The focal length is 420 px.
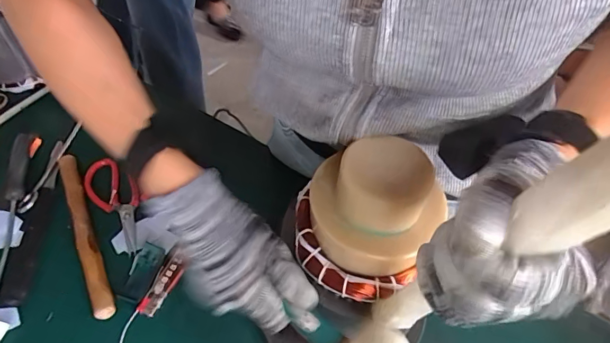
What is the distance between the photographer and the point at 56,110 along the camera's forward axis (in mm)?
653

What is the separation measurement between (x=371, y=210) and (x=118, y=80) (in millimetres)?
223

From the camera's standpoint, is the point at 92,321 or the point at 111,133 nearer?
the point at 111,133

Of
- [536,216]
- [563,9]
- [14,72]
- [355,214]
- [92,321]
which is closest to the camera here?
[536,216]

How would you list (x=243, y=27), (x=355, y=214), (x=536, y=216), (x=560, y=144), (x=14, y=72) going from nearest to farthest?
(x=536, y=216)
(x=560, y=144)
(x=355, y=214)
(x=14, y=72)
(x=243, y=27)

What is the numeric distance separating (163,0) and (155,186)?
744mm

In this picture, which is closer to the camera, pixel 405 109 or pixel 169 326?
pixel 405 109

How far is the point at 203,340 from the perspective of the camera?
477 millimetres

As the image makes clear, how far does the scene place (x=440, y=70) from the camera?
0.754ft

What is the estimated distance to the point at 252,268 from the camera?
324mm

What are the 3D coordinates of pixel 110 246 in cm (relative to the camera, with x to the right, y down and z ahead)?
(-24.2, 9.4, 52.7)

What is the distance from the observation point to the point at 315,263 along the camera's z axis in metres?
0.351

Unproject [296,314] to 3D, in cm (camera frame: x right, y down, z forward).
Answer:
(-0.6, 11.2, 33.3)

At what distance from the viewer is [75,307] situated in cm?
48.4

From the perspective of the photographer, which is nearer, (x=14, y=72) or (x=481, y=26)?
(x=481, y=26)

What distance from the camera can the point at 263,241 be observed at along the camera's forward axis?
0.334 m

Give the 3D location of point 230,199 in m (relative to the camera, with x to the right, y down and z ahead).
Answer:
(-0.059, 0.022, 0.337)

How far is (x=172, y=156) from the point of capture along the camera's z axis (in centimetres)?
32.8

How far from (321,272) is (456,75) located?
194mm

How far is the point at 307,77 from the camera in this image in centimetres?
34.9

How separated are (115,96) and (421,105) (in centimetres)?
23.5

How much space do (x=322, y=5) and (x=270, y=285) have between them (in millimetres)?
209

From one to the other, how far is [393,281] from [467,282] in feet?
0.484
